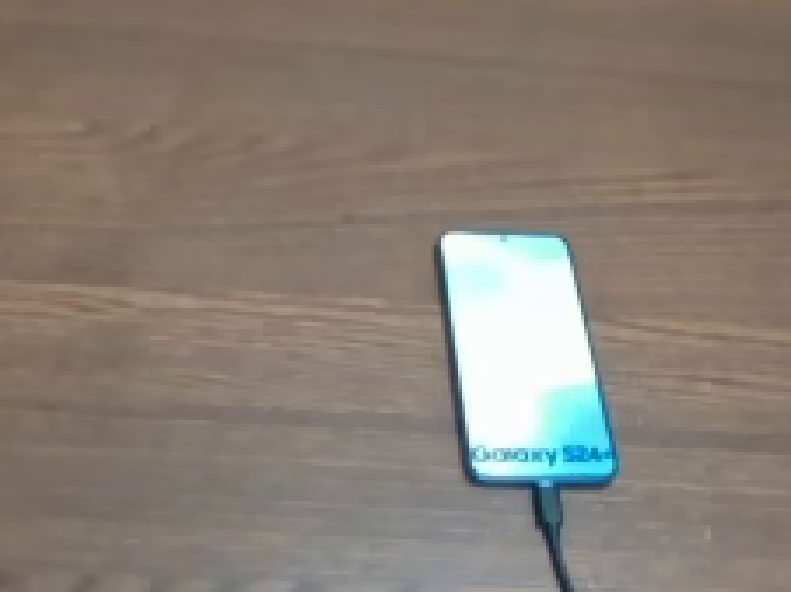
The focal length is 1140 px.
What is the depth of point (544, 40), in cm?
75.6
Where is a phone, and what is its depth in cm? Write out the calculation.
Pixel: (526, 369)
Opposite edges: (451, 367), (594, 349)
Size in the image = sqrt((594 - 451)^2 + (367 - 349)^2) = 144 px
True size ≈ 7.7 cm
Distance = focal length * true size / size in the image = 1140 * 7.7 / 144 = 61.0 cm
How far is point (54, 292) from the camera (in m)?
0.58
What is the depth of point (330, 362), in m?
0.58
